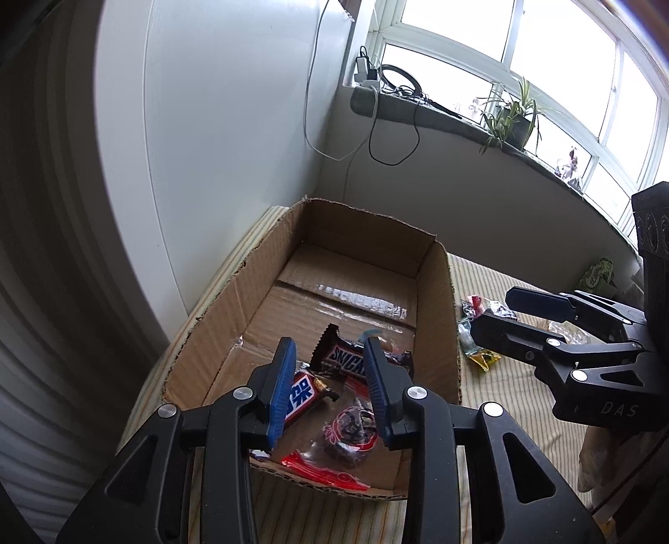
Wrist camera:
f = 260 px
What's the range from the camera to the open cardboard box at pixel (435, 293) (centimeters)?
24.1
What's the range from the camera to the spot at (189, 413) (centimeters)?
6.8
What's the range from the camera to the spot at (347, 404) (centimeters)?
17.1
